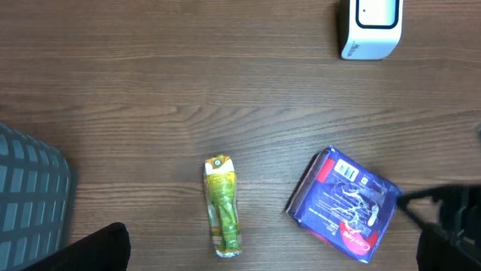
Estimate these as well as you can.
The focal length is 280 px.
Say the purple packet seen at (x=341, y=204) is blown rightward. Does it drift toward the middle or the edge of the image? -> The edge
Interpolating halfway from the purple packet seen at (x=341, y=204) toward the slim green-yellow packet seen at (x=219, y=173), is the new point to the right or left of where you started? -> Left
